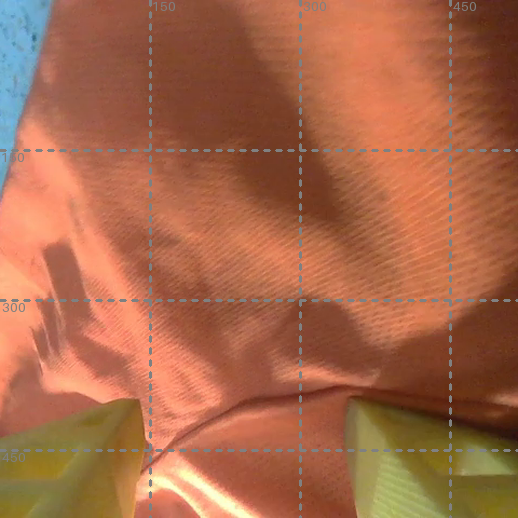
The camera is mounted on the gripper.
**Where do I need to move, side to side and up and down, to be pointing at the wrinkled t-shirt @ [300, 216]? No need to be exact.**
1 cm to the right and 4 cm up

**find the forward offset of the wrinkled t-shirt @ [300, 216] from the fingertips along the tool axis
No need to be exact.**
1 cm

